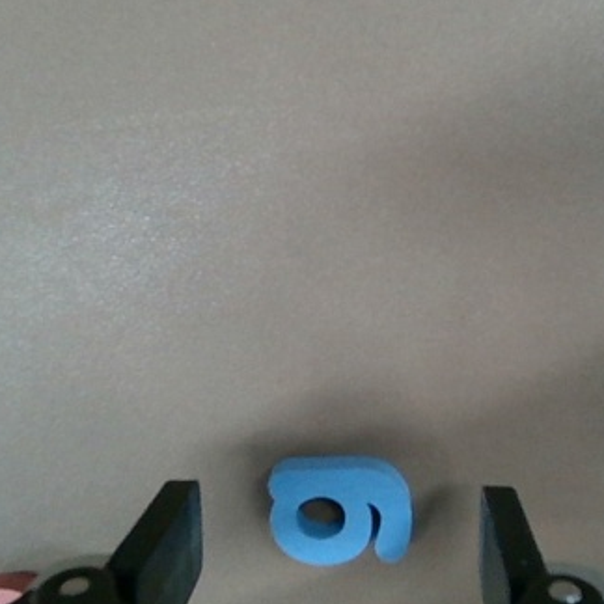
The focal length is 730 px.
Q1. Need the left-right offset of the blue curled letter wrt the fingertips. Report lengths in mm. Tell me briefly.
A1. 5 millimeters right, more or less.

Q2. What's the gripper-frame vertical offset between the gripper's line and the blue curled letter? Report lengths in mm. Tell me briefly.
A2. About 13 millimeters up.

